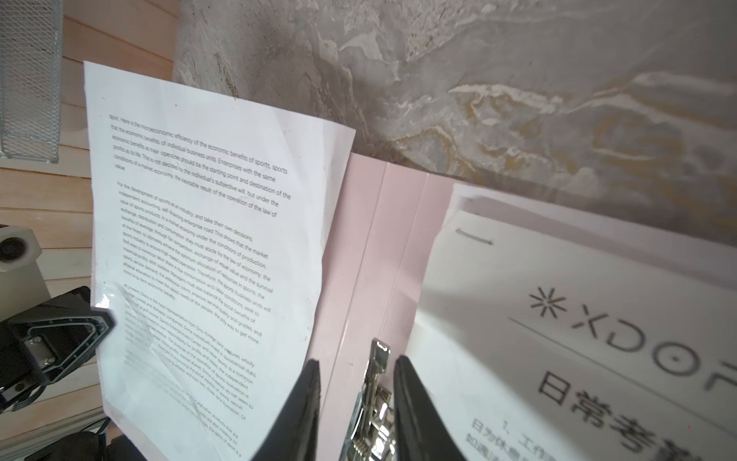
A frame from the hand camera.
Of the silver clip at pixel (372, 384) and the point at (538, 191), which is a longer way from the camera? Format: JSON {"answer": "silver clip at pixel (372, 384)"}
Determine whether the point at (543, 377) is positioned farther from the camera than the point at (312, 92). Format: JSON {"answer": false}
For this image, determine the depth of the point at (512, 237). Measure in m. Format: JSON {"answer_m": 0.091}
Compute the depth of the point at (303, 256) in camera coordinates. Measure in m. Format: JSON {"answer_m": 0.150}
